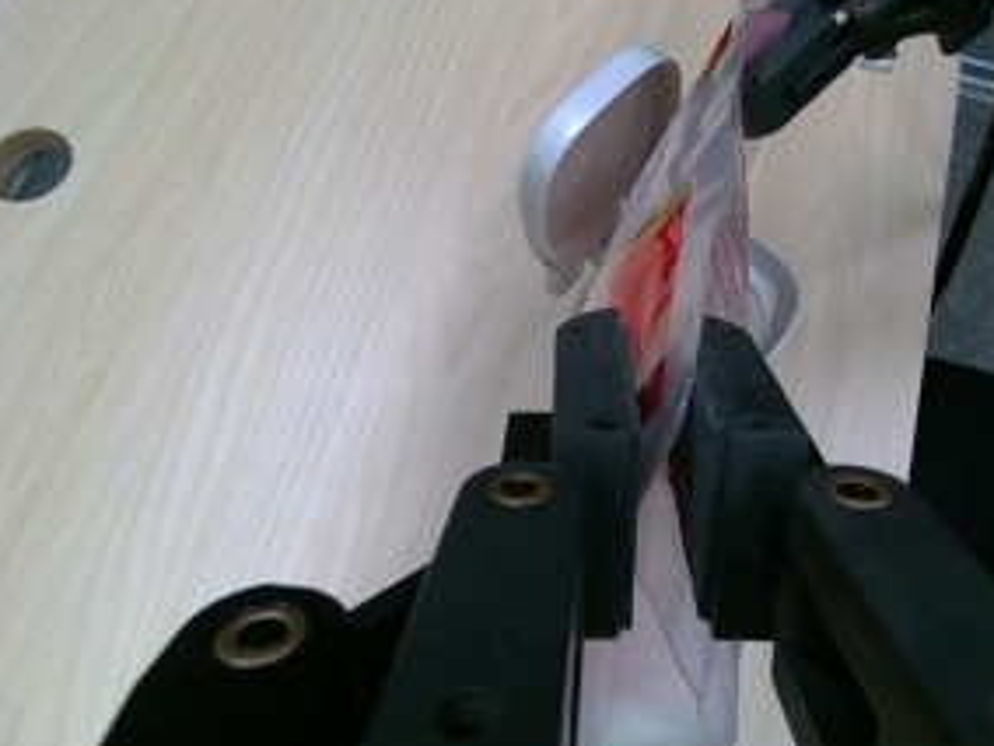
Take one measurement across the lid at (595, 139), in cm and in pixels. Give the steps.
Physical span ~ 7.9 cm
Edge pixels: (535, 254), (645, 47)
Span in pixels = sqrt((645 - 535)**2 + (254 - 47)**2) = 234 px
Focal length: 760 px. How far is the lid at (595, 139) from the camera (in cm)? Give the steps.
Distance from the camera = focal length * physical span / span in pixels = 760 * 7.9 / 234 = 25.7 cm
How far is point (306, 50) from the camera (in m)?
0.465
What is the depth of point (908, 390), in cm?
40.3
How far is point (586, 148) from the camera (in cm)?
24.9
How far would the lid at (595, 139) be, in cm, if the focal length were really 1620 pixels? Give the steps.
Distance from the camera = focal length * physical span / span in pixels = 1620 * 7.9 / 234 = 54.7 cm
